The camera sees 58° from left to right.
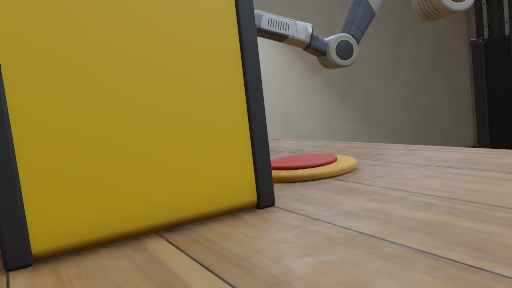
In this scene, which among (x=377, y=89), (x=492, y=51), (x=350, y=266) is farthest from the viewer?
(x=377, y=89)

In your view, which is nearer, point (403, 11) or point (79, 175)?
point (79, 175)

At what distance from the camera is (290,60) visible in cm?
458.1

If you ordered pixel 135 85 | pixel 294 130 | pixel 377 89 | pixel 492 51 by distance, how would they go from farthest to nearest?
1. pixel 377 89
2. pixel 294 130
3. pixel 492 51
4. pixel 135 85

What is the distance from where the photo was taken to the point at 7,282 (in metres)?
0.387

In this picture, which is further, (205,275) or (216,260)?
(216,260)

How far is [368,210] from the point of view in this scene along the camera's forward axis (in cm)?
48.2

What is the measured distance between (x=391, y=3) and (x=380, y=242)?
5300 mm

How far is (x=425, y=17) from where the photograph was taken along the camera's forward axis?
924mm

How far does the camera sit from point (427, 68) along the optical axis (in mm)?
5524

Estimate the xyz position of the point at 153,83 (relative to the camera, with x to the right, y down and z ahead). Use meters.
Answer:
(-0.104, -0.061, 0.468)

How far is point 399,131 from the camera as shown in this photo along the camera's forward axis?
5339 millimetres

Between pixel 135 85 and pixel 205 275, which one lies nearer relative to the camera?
pixel 205 275

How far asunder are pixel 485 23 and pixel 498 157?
703 millimetres

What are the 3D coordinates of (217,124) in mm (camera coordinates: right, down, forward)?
(-42, -21, 504)

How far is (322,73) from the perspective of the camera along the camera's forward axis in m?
4.777

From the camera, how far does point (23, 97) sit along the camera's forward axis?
41.1 centimetres

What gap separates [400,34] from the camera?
5.290 metres

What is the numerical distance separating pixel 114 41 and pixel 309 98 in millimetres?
4331

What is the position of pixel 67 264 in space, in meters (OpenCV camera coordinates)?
(-0.170, 0.109, 0.416)

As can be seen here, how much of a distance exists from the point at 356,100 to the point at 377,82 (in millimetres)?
367

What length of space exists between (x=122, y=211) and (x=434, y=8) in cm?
71.4

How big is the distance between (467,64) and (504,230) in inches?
241.39
